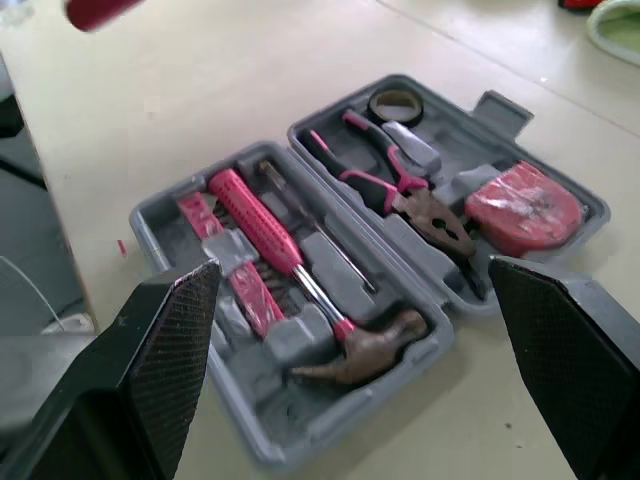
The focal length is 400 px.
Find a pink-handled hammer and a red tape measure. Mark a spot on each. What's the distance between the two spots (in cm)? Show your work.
Pink-handled hammer: at (290, 265), depth ≈ 23.8 cm
Red tape measure: at (522, 208), depth ≈ 23.3 cm
Offset across the image ≈ 14.2 cm
Depth offset = 23.8 - 23.3 = 0.5 cm
Total distance = sqrt(offset across the image^2 + depth offset^2) = sqrt(14.2^2 + 0.5^2) = 14.2 cm
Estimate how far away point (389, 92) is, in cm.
32.3
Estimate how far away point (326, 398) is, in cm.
19.7
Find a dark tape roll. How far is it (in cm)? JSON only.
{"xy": [399, 105], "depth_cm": 32.0}
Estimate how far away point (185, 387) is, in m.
0.078
